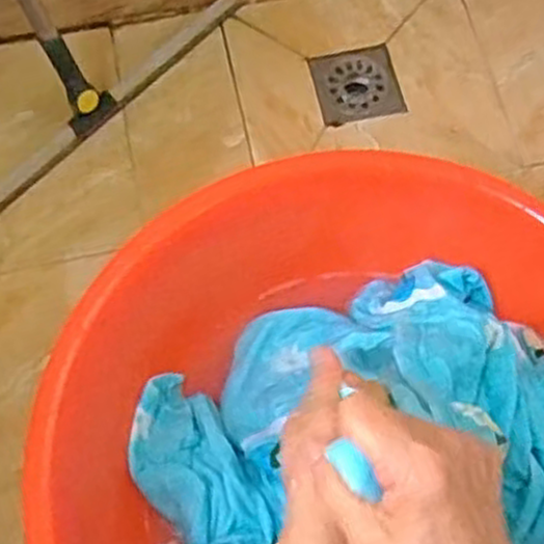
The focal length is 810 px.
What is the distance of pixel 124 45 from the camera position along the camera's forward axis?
3.341ft

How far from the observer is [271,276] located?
2.723ft

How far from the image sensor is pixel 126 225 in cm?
91.4

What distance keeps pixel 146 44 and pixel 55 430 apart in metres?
0.552

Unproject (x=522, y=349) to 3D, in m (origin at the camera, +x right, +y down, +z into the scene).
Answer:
(0.223, 0.069, 0.702)

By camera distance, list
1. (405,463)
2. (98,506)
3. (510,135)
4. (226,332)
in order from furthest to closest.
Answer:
(510,135), (226,332), (98,506), (405,463)

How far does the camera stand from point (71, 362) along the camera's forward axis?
26.91 inches

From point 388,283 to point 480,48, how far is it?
0.358m

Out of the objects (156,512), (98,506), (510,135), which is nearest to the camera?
(98,506)

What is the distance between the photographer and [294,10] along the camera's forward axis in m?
1.034

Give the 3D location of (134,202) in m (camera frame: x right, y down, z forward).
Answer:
(-0.153, -0.077, 0.926)

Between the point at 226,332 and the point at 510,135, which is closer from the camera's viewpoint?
the point at 226,332

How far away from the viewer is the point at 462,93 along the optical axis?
959mm

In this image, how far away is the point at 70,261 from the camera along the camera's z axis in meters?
0.901

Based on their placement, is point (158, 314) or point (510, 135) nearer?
point (158, 314)

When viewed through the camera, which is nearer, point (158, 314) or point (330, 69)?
point (158, 314)

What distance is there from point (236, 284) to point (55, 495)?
26.7 centimetres

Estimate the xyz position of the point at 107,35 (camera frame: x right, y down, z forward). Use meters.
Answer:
(-0.198, -0.286, 1.014)

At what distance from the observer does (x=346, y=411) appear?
34.4 centimetres

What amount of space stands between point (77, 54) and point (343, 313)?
0.451 m

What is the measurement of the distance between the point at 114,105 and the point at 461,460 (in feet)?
2.434

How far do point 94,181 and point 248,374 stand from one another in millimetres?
303

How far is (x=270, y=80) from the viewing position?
98.4 cm
